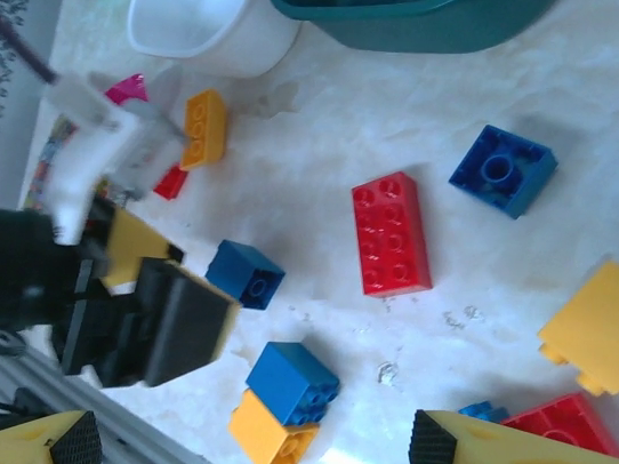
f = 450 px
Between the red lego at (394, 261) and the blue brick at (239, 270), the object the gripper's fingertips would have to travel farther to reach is the blue brick.
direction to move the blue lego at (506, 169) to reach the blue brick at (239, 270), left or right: left
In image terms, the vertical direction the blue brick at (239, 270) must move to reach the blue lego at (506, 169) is up.
